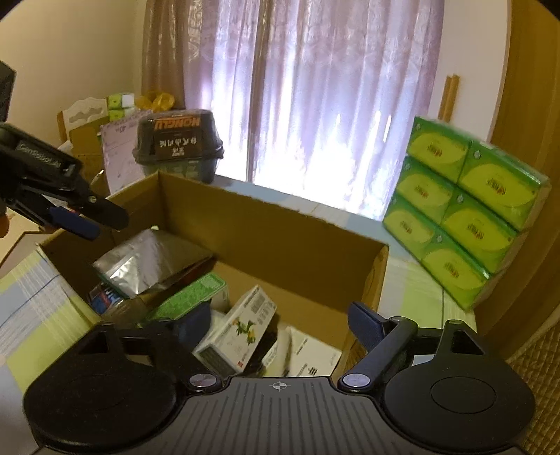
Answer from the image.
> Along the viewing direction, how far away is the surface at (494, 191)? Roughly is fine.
28 centimetres from the camera.
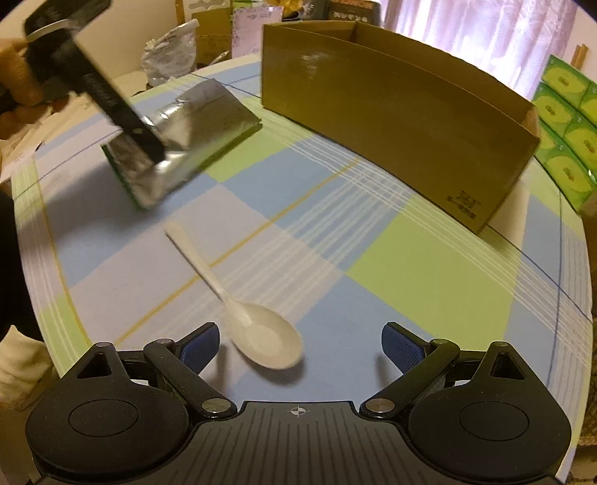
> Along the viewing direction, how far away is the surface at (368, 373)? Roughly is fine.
17 centimetres from the camera.
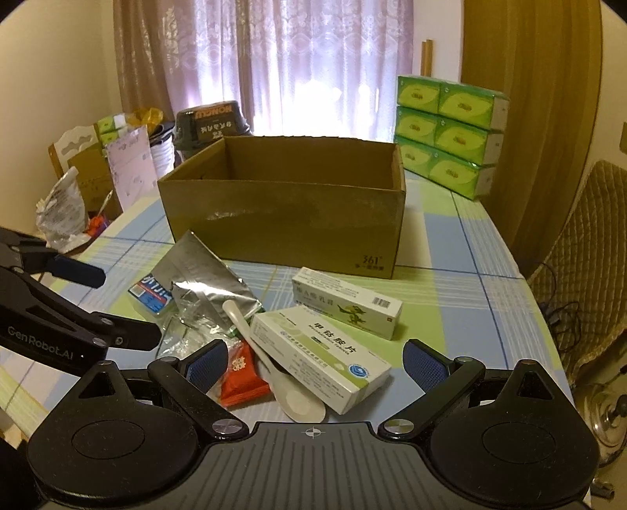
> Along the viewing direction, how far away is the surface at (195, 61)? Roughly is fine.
127 centimetres from the camera.
